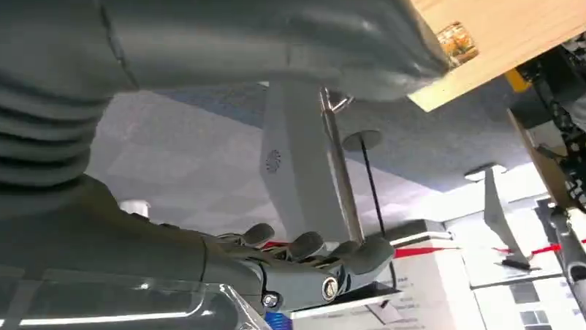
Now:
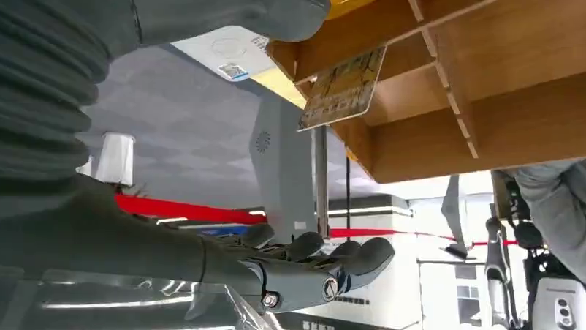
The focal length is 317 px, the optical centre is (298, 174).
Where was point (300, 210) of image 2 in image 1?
[330, 228]
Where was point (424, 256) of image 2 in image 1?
[476, 281]
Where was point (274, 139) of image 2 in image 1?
[285, 155]
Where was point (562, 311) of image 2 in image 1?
out of view
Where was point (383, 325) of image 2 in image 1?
out of view
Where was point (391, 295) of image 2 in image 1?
out of view
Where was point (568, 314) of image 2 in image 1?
out of view
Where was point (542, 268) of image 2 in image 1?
out of view
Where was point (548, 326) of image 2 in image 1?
out of view
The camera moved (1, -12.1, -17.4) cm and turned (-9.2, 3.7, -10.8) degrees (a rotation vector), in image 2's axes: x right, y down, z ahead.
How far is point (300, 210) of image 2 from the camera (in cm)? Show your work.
Same point in image 1: (330, 228)
Lens distortion: small
With the camera's turn undone = (330, 228) rotated by (9.2, -3.7, 10.8) degrees = (303, 180)
Shift in y = 180 - 210 = -30 px
Pixels from centre = 180 - 174 = 6 px
Depth = (focal length · move down - pixels from centre · move ahead) / shift = (317 · (-12.1) - 6 · (-17.4)) / (-30) = (-3835.7 - (-104.4)) / (-30) = -3731.3 / (-30) = 124.4 cm
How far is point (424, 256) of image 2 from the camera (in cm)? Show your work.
Same point in image 1: (476, 281)
Lens distortion: small
With the camera's turn undone = (476, 281) rotated by (9.2, -3.7, 10.8) degrees = (426, 251)
Shift in y = 251 - 256 = -5 px, too small to triangulate
Depth ≈ 575.3 cm
